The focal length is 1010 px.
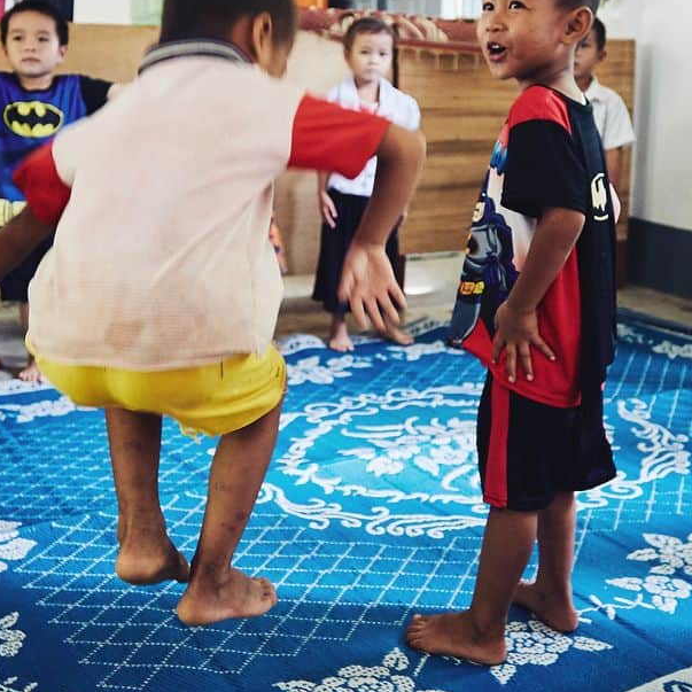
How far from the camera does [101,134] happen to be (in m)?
1.13

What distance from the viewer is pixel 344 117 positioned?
3.63ft

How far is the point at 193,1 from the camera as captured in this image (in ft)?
3.84

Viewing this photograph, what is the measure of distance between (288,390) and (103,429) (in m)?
0.62

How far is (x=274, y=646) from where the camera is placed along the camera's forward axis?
64.6 inches

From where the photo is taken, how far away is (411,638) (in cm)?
165

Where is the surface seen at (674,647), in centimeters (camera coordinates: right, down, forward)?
(52, 48, 165)

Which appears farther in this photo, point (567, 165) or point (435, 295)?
point (435, 295)

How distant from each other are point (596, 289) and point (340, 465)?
3.62 feet

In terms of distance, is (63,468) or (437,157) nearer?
(63,468)

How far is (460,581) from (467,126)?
2650 mm

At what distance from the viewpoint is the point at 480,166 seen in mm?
4247

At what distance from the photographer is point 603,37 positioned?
351cm

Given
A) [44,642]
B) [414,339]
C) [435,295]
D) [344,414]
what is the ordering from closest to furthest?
1. [44,642]
2. [344,414]
3. [414,339]
4. [435,295]

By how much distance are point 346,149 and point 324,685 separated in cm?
84

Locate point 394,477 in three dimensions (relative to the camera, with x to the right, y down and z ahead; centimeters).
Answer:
(11, 30, 236)

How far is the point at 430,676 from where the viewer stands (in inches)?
61.7

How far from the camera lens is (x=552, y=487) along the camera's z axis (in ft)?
4.88

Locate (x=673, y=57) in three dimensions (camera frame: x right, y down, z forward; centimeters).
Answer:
(147, -129, 441)

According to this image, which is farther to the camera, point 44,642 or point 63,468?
point 63,468

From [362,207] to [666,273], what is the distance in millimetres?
1752

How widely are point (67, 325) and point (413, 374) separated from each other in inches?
84.9

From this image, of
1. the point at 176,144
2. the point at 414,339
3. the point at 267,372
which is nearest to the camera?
the point at 176,144
